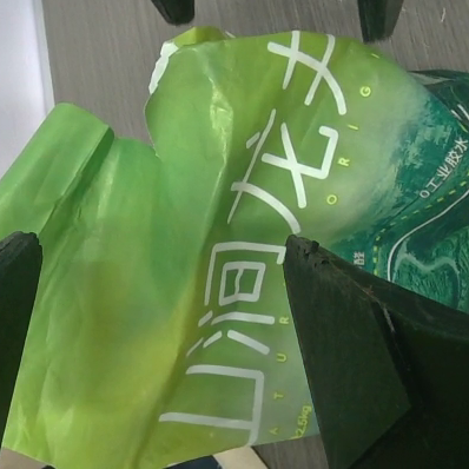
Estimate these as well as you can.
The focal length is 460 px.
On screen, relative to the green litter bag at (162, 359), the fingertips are higher.
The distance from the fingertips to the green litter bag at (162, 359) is 4 cm.
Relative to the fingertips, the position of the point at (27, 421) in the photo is lower.
